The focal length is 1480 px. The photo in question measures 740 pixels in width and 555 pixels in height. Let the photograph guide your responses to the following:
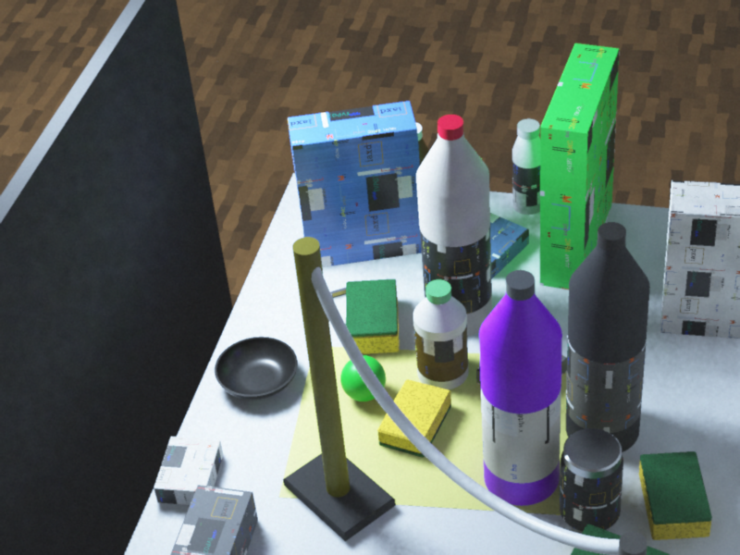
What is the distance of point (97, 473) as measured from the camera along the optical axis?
195.4 centimetres

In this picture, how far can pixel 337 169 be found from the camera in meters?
1.924

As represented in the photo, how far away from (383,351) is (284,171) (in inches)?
61.84

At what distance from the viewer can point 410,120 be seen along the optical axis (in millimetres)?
1911

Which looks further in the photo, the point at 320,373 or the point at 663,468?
the point at 663,468

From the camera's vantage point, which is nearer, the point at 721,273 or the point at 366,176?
the point at 721,273

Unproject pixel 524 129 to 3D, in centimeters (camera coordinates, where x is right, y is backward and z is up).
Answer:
(20.8, -200.0, 20.0)

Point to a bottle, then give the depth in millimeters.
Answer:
(607, 339), 1617 millimeters

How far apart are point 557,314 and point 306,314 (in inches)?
20.28

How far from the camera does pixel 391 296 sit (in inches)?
75.65

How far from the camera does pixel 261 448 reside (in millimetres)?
1794

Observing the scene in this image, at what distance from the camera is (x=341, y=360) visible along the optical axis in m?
1.895

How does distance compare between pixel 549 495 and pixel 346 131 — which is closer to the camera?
pixel 549 495

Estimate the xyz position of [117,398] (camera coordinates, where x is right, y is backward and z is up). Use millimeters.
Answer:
(-340, -1995, -163)

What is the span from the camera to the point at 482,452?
1762mm

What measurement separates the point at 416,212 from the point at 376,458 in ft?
1.247

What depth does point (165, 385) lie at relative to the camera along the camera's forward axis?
2167mm

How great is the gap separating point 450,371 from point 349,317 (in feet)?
0.524
